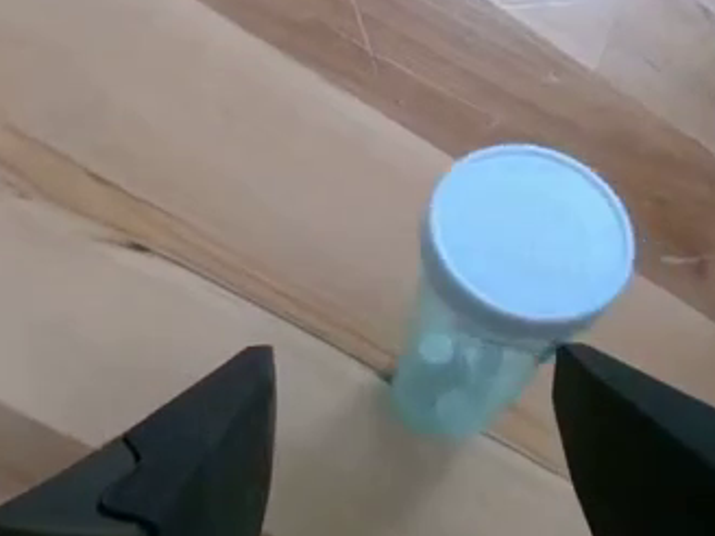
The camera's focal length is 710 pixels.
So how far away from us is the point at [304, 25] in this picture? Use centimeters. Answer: about 15.7cm
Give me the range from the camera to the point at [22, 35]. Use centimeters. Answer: about 13.5cm
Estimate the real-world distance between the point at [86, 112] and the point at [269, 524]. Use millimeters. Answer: about 86mm
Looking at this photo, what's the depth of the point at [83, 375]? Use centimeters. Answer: about 12.6cm
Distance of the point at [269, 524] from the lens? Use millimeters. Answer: about 131mm
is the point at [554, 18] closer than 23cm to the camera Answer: yes
